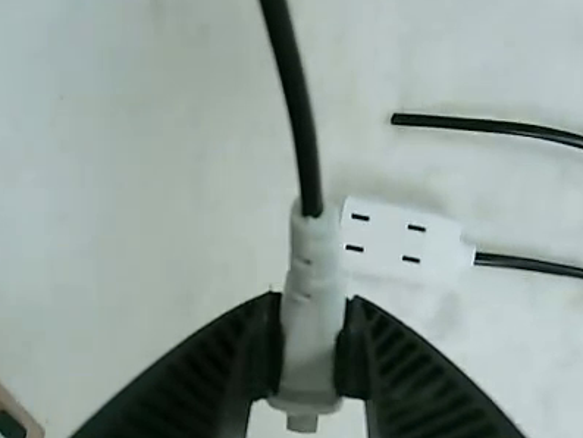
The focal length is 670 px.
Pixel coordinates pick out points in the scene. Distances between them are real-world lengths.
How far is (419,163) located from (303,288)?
6.49 inches

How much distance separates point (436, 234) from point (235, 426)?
17.7cm

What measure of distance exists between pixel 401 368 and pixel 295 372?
2.5cm

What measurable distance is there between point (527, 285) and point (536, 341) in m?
0.022

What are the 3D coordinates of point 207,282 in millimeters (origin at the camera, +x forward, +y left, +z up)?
(278, 35, -27)

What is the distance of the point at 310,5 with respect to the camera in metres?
0.291

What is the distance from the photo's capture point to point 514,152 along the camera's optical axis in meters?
0.273

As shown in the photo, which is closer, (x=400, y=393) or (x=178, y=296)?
(x=400, y=393)

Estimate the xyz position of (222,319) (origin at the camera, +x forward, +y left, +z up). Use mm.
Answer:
(124, 13, -19)

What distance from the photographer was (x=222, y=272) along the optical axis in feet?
0.912

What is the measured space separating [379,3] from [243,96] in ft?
0.235

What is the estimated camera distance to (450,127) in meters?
0.275

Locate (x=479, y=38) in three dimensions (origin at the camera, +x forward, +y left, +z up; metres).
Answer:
(0.282, -0.080, 0.077)

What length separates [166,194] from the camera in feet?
0.932

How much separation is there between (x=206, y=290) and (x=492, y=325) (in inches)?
4.64

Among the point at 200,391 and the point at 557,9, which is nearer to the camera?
the point at 200,391

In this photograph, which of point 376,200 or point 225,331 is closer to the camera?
point 225,331

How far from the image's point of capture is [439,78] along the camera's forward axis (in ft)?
0.921

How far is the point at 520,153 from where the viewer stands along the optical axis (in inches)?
10.75

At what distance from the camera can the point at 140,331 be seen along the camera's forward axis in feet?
0.913

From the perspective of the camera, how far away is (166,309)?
27.8 cm
